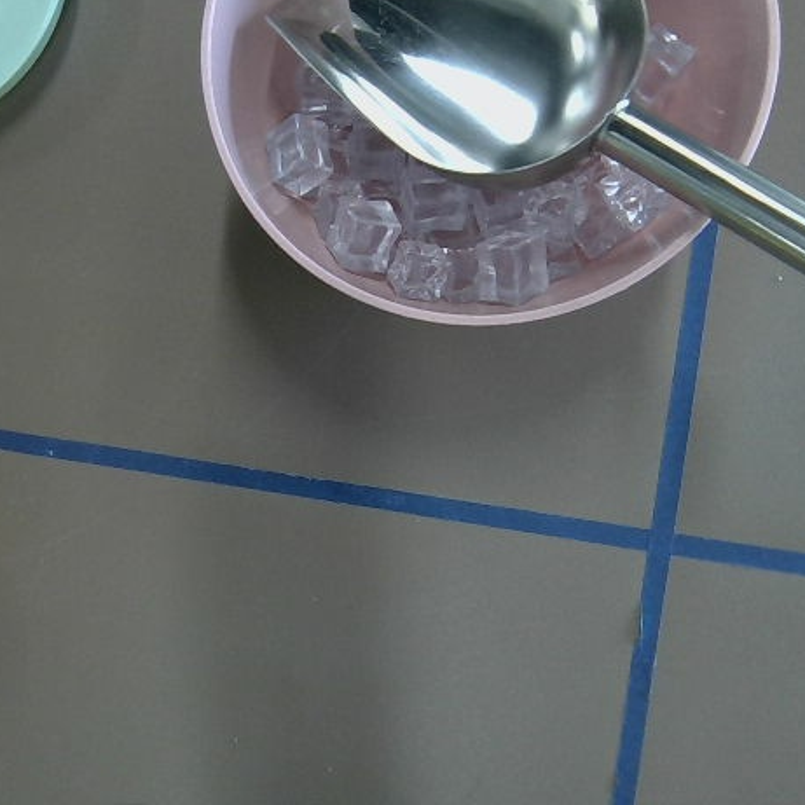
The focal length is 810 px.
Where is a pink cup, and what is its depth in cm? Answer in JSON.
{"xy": [720, 9], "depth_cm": 30.5}
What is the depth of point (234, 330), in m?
0.390
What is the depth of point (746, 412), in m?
0.365
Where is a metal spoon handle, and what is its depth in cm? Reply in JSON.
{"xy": [802, 236], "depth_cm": 24.9}
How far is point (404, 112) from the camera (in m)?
0.299
